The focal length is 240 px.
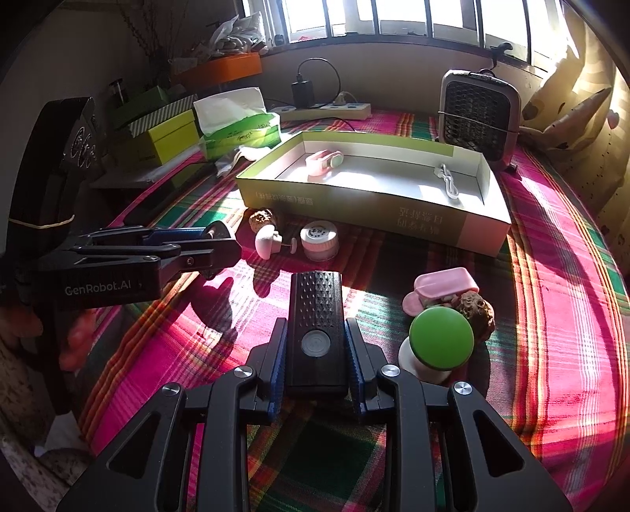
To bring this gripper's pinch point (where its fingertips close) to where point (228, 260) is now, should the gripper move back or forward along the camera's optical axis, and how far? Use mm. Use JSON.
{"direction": "forward", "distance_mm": 21}

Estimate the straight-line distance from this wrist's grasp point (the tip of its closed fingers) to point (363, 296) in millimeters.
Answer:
43

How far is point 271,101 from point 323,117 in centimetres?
31.0

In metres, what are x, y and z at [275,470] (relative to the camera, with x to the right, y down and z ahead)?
(-0.019, 0.103, 0.088)

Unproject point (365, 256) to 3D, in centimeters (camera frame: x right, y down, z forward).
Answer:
(3.9, -0.5, 17.7)

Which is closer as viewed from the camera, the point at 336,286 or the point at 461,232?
the point at 336,286

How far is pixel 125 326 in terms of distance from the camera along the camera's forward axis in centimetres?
15.9

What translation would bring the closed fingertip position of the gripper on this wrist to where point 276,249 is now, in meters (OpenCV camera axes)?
(-0.028, -0.047, 0.051)

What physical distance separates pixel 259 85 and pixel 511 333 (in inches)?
33.75

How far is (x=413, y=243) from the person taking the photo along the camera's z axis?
0.178 m

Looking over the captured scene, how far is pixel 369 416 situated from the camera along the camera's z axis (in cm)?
6.5

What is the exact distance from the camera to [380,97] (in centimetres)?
52.1

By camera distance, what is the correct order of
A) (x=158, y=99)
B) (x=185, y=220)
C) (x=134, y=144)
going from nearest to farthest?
(x=185, y=220) < (x=158, y=99) < (x=134, y=144)

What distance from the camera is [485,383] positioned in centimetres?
9.9

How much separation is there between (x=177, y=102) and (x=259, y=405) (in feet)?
2.174

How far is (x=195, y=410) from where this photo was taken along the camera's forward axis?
0.062 m

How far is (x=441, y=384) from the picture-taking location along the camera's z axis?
107 mm

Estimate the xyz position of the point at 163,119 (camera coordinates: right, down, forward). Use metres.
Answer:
(-0.358, -0.347, 0.420)

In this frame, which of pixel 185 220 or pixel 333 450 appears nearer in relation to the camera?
pixel 333 450

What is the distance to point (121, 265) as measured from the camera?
77 mm

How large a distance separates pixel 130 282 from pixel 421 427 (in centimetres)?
11.7

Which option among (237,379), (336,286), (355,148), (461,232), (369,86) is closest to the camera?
(237,379)

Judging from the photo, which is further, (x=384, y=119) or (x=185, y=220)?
(x=384, y=119)

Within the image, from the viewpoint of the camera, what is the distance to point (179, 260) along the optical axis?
0.117m

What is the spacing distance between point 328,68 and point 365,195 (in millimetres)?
601

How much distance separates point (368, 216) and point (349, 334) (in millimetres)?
111

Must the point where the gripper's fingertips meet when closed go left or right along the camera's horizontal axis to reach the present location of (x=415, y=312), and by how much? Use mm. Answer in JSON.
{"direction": "right", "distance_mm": 59}
